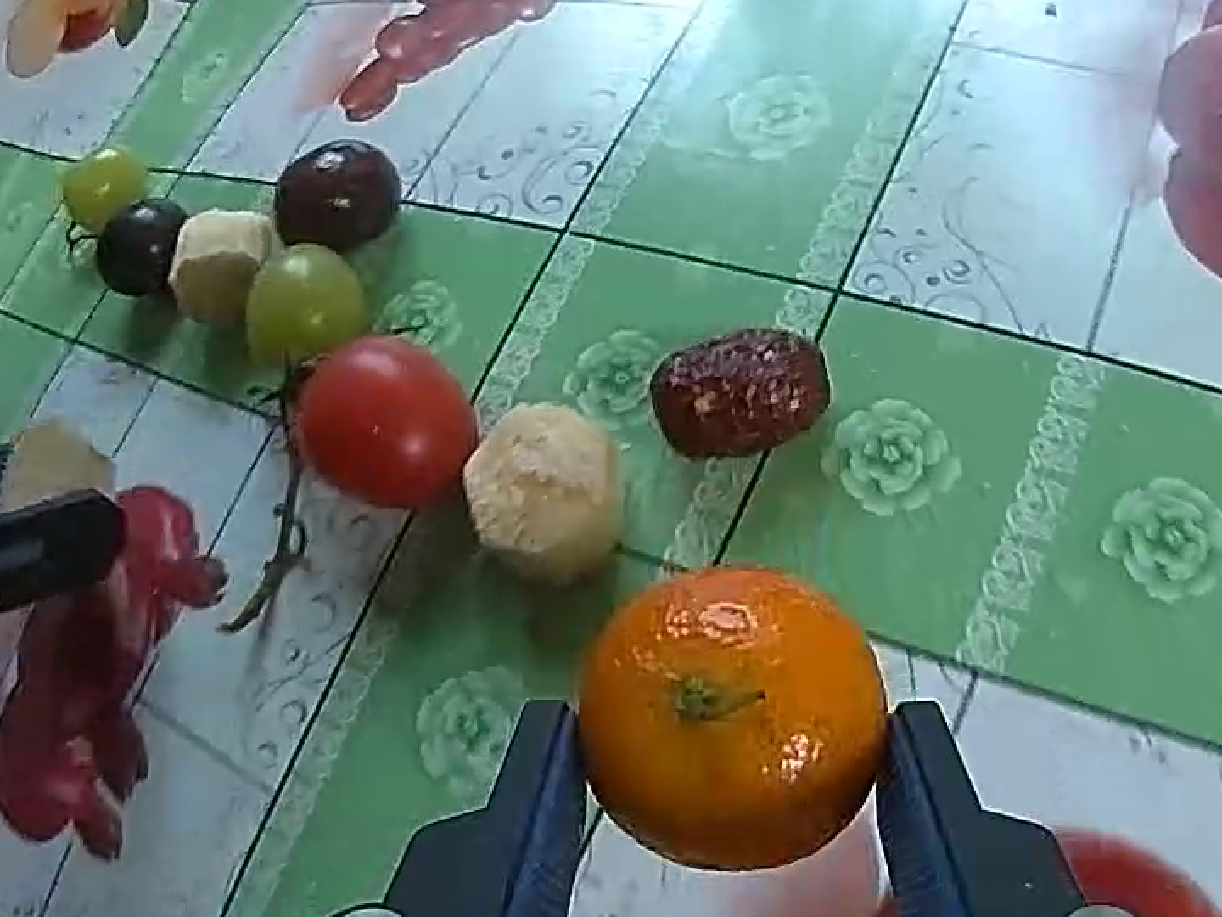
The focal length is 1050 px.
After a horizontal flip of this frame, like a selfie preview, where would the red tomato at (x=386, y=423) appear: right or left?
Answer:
right
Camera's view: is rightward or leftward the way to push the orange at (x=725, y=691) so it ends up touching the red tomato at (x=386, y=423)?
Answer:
leftward
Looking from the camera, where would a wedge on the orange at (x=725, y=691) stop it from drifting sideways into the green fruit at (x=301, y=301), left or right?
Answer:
left
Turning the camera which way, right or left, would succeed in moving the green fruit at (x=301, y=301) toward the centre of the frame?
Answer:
left
